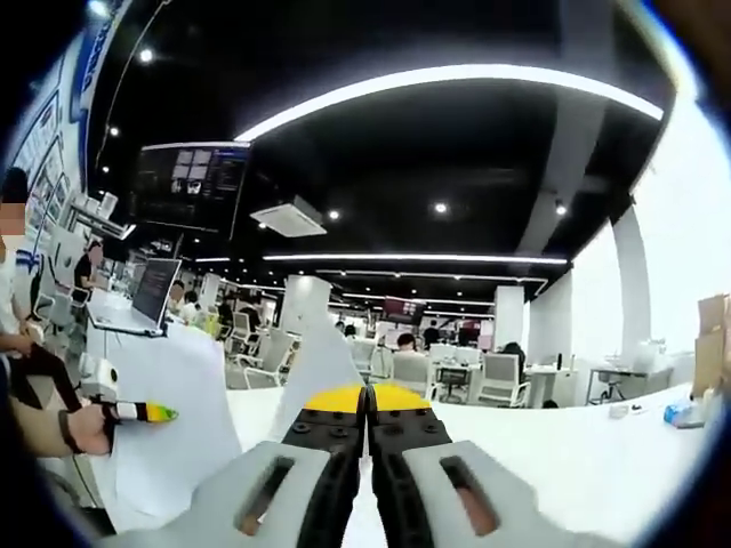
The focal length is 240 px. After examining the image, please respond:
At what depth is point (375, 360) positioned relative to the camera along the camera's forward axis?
3.638m

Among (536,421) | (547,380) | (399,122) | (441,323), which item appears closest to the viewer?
(536,421)

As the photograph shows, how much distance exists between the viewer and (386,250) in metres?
4.698

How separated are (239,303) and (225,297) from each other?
0.316m

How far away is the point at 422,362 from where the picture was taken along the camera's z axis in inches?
95.63

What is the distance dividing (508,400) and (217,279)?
5.498m

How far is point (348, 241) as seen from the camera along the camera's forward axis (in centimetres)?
460.5

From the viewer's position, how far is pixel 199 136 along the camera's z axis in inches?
82.77

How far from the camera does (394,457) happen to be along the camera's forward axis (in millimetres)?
58

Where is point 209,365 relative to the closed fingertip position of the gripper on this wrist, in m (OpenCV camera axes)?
(-0.264, 0.089, 0.183)

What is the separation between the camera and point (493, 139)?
191.7 cm

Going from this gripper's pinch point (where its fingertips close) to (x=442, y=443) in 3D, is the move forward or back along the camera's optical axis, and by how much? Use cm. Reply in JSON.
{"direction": "back", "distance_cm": 6.6}

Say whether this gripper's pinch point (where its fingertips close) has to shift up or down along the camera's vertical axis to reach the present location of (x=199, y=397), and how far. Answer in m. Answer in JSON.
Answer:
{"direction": "down", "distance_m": 0.131}

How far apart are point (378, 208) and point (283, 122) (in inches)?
81.18

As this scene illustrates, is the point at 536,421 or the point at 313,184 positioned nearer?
the point at 536,421

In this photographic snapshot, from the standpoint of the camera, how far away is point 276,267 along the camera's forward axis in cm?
505.3

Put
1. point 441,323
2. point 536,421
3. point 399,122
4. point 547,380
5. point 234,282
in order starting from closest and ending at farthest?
point 536,421, point 399,122, point 547,380, point 234,282, point 441,323

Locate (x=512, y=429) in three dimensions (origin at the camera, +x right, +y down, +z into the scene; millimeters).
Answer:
(482, 505, 565)

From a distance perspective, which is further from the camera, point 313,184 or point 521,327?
point 521,327

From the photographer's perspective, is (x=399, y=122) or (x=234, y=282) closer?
(x=399, y=122)

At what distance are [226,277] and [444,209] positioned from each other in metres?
4.474

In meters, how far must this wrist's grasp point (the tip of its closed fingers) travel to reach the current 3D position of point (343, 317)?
4.993

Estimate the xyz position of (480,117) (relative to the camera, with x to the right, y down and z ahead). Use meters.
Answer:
(1.077, -1.510, 1.711)

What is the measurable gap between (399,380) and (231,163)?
2.514 meters

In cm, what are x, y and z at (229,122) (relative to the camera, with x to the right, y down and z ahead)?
(-155.8, -175.7, 198.9)

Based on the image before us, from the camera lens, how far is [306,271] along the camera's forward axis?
205.60 inches

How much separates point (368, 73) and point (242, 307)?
4447mm
